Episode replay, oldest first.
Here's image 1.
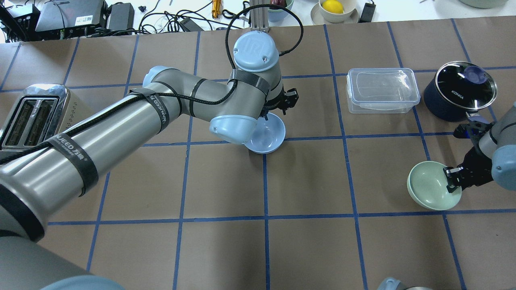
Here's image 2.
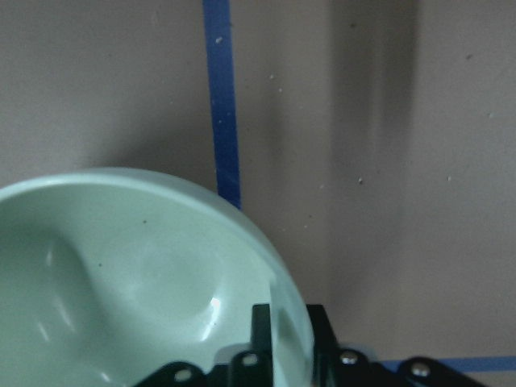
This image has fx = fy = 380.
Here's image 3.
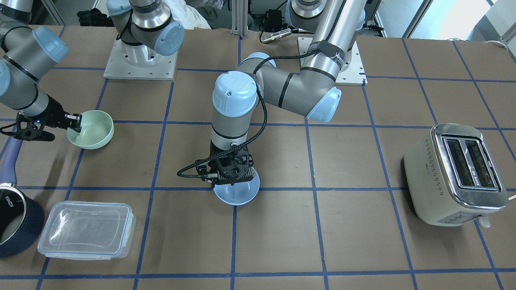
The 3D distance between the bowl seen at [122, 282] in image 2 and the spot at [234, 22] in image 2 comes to 0.12 m.
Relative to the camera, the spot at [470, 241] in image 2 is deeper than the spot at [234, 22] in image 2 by 0.03 m.
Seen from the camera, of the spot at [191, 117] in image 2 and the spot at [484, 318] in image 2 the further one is the spot at [484, 318] in image 2.
